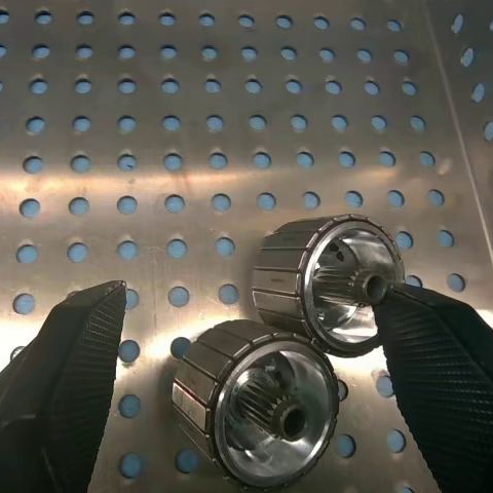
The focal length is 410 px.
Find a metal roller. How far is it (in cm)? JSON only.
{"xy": [285, 410], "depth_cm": 10.6}
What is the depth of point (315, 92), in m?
0.177
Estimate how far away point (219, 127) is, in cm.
16.5
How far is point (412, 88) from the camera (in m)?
0.183
